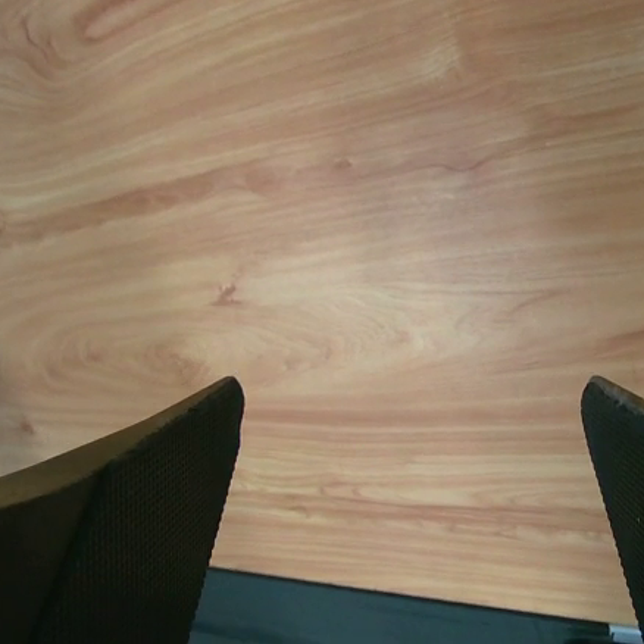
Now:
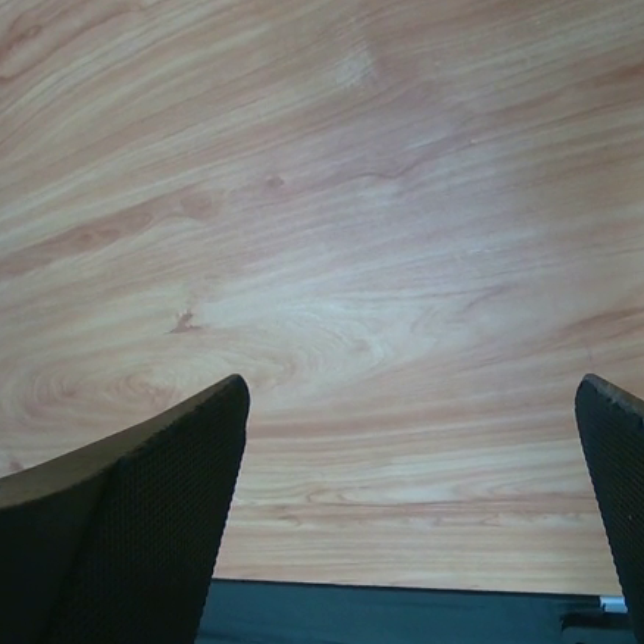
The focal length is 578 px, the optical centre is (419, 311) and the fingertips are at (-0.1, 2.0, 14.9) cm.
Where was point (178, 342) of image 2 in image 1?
[215, 315]
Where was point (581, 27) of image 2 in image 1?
out of view
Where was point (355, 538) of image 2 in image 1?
[363, 537]
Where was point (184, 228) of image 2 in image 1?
[243, 201]
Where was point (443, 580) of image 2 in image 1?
[448, 591]
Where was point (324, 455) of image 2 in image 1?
[346, 446]
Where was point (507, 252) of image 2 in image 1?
[565, 256]
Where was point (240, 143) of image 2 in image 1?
[314, 123]
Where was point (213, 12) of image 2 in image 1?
out of view
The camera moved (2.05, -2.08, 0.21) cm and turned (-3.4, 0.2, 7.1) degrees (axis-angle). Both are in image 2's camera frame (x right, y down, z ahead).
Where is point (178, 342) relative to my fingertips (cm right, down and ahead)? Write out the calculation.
Same point in image 1: (215, 315)
Lens distortion: small
Without the rotation = (215, 315) rotated by (3.4, -0.2, -7.1) degrees = (213, 306)
Parallax in y = 306 - 342 = -36 px
Pixels from centre = 306 - 311 = -5 px
Depth = (focal length * move down - pixels from centre * move ahead) / parallax = (578 * (-2.08) - (-5) * 0.21) / (-36) = (-1202.24 - (-1.05)) / (-36) = -1201.19 / (-36) = 33.4 cm
Right of the camera: about -14.1 cm
Down from the camera: about 1.8 cm
From the fingertips = (right, down, depth) - fingertips = (-14.1, 1.8, 33.4) - (-0.1, 2.0, 14.9) = (-14.0, -0.2, 18.5) cm
If I closed now, would that point be between the fingertips? no
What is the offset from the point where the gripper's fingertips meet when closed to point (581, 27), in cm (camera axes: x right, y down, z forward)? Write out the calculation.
Same point in image 1: out of view, so can't triangulate
Estimated depth: about 20.0 cm
Right of the camera: about 5.6 cm
Down from the camera: about -10.0 cm
From the fingertips = (right, down, depth) - fingertips = (5.6, -10.0, 20.0) - (-0.1, 2.0, 14.9) = (5.7, -12.0, 5.1) cm
If I closed now, would that point be between the fingertips? no
